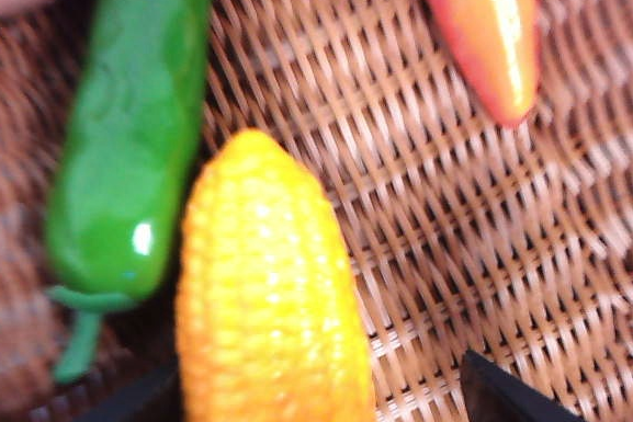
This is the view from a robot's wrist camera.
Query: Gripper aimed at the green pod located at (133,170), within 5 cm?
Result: No.
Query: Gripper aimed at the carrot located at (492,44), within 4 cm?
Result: No.
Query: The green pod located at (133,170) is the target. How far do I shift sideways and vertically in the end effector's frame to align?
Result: Left by 4.7 cm and up by 4.7 cm.
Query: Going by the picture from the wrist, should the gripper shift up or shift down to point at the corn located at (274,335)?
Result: up
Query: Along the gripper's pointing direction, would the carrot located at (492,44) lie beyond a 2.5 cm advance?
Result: Yes.
